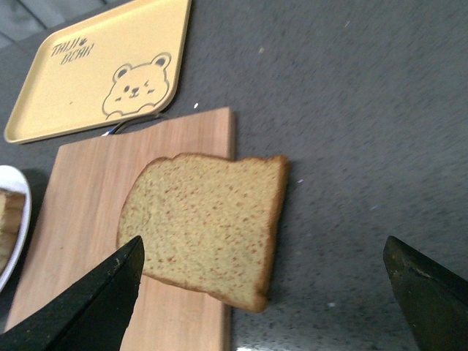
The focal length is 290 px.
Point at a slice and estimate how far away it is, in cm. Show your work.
Pixel: (203, 212)
Edge pixels: (188, 289), (210, 157)
Size in pixels = sqrt((210 - 188)^2 + (289 - 157)^2) = 134 px
Physical size: about 10.7 cm
Distance from the camera = focal length * physical size / size in pixels = 290 * 10.7 / 134 = 23.2 cm
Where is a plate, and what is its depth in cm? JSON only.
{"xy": [13, 180], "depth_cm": 35.2}
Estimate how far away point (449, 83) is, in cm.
23.0
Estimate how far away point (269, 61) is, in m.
0.31
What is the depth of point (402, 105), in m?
0.24
